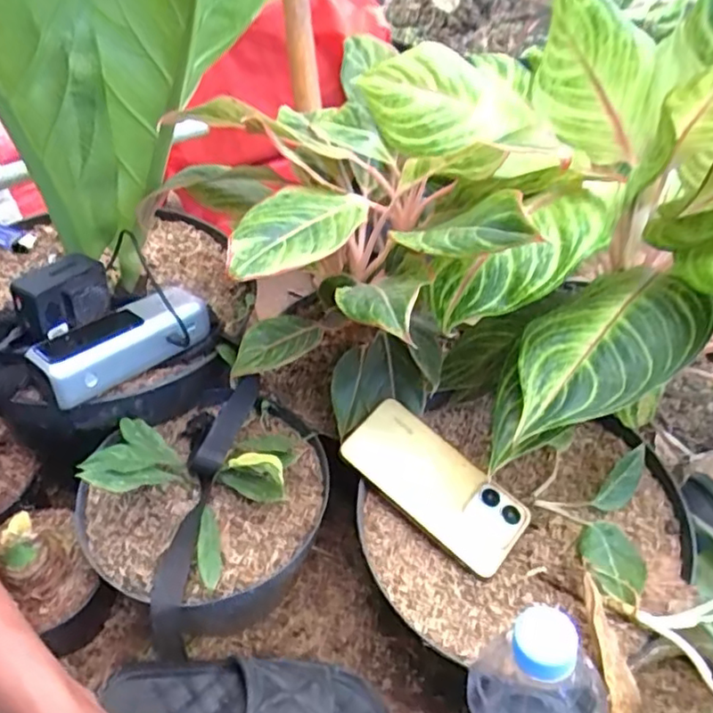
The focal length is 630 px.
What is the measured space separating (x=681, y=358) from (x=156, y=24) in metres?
0.455

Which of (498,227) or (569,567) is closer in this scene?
(498,227)

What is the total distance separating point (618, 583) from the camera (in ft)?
1.617

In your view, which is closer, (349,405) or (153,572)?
(153,572)

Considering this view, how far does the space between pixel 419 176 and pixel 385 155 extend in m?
0.074

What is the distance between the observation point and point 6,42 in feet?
1.451

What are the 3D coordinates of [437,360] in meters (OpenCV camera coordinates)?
(0.074, 0.004, 0.573)

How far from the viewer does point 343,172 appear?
0.560 m

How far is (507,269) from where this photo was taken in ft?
1.437

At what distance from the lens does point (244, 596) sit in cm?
51.0

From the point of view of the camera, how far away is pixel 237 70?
2.639ft

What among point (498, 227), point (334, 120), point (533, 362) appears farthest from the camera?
point (334, 120)

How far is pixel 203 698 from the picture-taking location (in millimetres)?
567

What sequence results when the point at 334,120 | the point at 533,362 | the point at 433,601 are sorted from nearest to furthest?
the point at 533,362 < the point at 433,601 < the point at 334,120

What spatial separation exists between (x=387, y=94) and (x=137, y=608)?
0.533 meters

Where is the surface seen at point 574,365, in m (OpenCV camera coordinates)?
(0.157, 0.007, 0.452)

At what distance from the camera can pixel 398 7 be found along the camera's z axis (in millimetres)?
1005

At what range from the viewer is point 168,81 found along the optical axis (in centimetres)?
50.9

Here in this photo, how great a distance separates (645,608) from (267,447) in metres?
0.332

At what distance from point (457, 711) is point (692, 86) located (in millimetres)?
551

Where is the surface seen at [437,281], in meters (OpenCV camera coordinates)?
(0.057, -0.053, 0.442)

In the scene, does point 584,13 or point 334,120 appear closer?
point 584,13

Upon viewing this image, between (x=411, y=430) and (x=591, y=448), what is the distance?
0.560 feet
